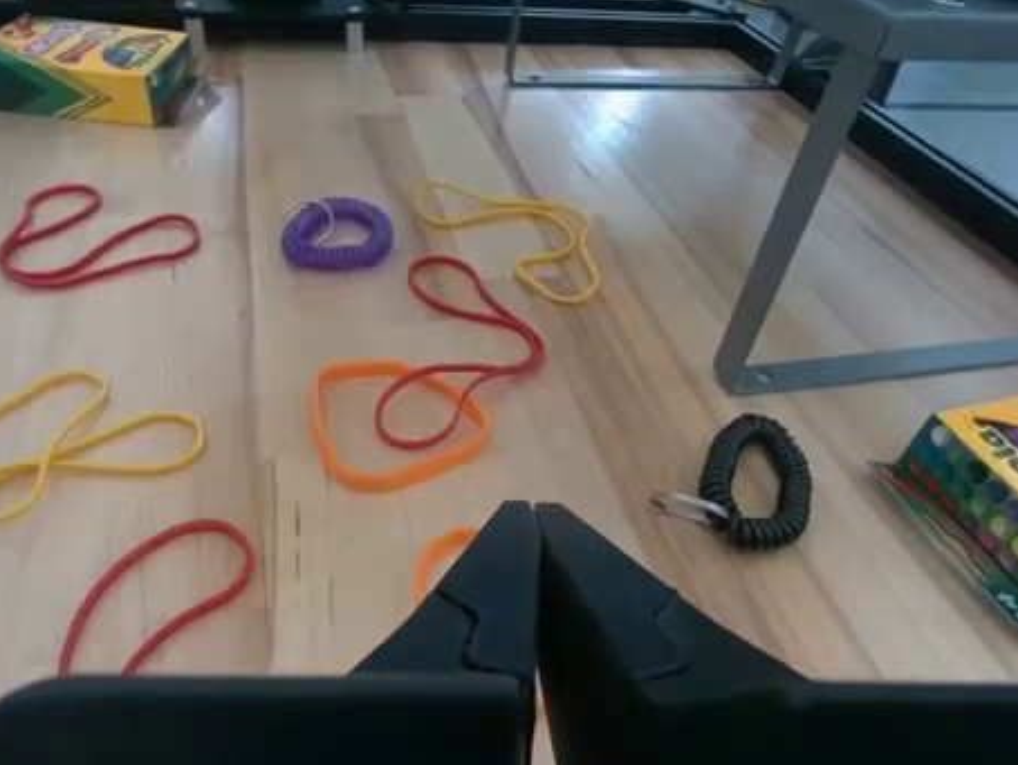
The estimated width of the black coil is 3.8 centimetres.
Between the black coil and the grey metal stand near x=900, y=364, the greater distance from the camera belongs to the grey metal stand.
